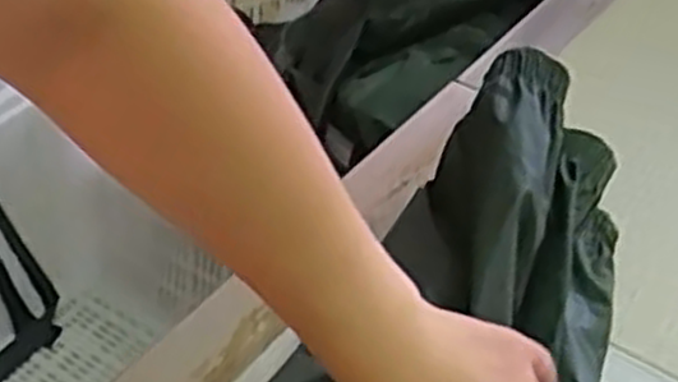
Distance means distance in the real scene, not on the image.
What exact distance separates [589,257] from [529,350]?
0.137 metres

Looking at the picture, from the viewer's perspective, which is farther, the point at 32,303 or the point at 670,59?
the point at 32,303

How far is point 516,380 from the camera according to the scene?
1.459 ft

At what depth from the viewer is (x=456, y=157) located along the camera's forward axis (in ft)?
1.844

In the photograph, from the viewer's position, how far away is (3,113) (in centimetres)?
144.0

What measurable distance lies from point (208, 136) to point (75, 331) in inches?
48.00

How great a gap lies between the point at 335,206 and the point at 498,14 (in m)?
0.997

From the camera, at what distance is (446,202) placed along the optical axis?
0.556 meters

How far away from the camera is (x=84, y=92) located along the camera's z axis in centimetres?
34.3

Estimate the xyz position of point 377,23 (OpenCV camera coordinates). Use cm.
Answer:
(5.3, -23.2, 137.0)

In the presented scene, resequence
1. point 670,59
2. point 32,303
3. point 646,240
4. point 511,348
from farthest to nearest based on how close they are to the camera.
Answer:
point 32,303 → point 646,240 → point 670,59 → point 511,348

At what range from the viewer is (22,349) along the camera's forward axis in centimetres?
147.4

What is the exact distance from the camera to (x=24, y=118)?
1.465 metres

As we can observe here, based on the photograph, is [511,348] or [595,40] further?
[595,40]

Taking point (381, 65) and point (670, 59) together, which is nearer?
point (670, 59)

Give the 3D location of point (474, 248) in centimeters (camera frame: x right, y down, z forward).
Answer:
(7.0, 3.0, 51.2)

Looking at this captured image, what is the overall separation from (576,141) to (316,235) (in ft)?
0.906

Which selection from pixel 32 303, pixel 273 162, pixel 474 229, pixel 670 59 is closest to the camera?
pixel 273 162

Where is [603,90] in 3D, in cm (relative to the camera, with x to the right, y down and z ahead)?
(31.2, -11.9, 117.7)

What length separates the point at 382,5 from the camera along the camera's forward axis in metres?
1.360

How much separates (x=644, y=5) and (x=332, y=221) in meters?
0.803

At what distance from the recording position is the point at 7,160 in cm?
148.7

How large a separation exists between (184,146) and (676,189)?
37.80 inches
